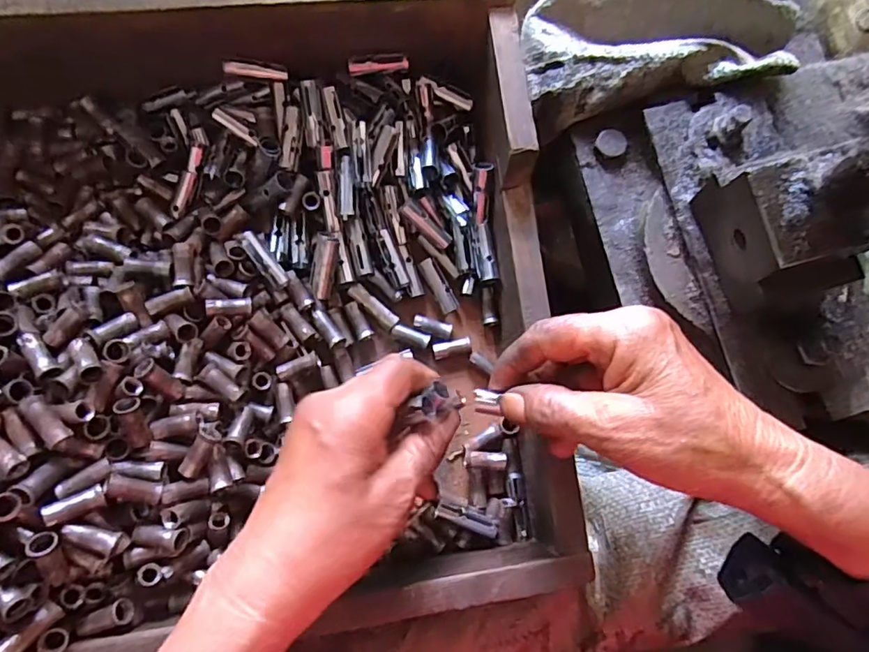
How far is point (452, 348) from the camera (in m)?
0.34
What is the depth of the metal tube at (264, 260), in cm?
32.1
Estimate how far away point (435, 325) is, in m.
0.34
